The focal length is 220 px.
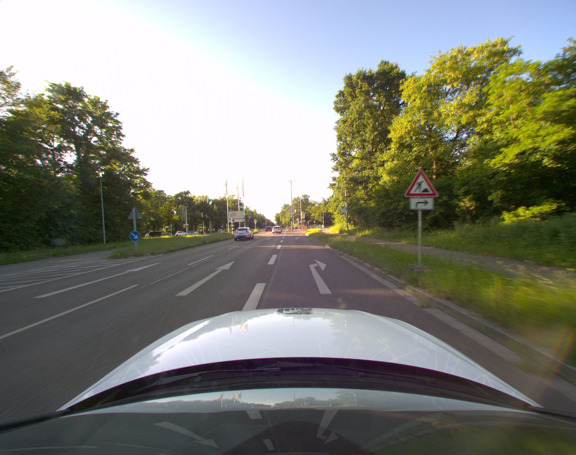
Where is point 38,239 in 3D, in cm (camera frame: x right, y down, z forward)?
(-2448, 122, 2081)

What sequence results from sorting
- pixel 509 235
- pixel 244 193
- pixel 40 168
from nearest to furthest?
pixel 509 235 → pixel 40 168 → pixel 244 193

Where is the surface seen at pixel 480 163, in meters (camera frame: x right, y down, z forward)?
(13.73, -4.52, 15.71)

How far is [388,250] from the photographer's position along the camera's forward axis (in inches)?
315

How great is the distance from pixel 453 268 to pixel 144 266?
10.9 m

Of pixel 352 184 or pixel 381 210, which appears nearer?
pixel 381 210

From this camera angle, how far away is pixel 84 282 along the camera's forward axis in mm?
6527

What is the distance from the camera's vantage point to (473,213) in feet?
54.1

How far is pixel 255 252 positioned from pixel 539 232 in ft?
40.4

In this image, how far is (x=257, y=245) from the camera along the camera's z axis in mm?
18152

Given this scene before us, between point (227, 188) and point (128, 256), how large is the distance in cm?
3176

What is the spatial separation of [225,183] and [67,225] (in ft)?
75.8

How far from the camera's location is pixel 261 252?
13104 millimetres

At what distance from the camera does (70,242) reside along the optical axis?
24.1 metres

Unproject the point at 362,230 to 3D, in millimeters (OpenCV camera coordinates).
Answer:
(8160, 452, 25126)

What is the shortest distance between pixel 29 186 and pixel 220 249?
18.6m

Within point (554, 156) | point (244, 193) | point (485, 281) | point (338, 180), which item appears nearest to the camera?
point (485, 281)

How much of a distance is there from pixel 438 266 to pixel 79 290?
30.6 ft

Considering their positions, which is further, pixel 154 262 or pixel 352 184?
pixel 352 184

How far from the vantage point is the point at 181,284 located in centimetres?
601

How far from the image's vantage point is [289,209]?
205 ft

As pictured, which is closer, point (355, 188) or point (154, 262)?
point (154, 262)

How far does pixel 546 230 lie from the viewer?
281 inches
